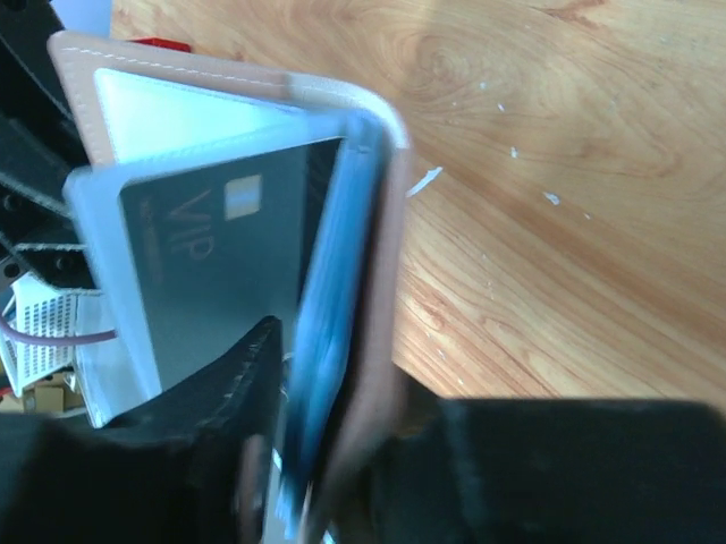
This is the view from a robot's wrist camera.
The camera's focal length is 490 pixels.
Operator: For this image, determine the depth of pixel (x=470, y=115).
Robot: approx. 22.5 cm
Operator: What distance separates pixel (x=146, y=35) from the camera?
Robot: approx. 50.4 cm
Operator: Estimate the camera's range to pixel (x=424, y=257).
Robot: approx. 25.3 cm
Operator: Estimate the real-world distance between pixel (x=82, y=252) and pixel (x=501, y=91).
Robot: approx. 18.4 cm
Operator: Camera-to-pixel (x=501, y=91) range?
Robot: approx. 21.2 cm
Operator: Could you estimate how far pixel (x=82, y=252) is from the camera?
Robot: approx. 17.8 cm
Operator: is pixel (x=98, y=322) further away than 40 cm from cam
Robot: yes
